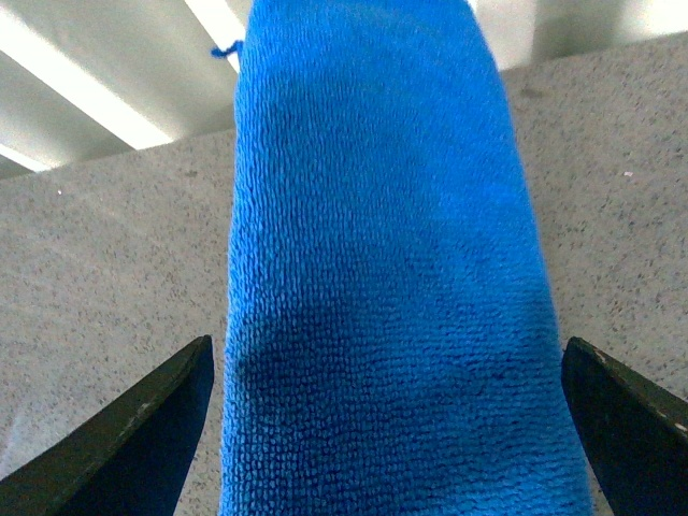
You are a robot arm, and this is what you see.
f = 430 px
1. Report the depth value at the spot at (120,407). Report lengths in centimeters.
~7.4 cm.
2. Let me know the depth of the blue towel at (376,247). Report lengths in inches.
~4.7 in.
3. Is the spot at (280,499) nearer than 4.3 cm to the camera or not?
No.
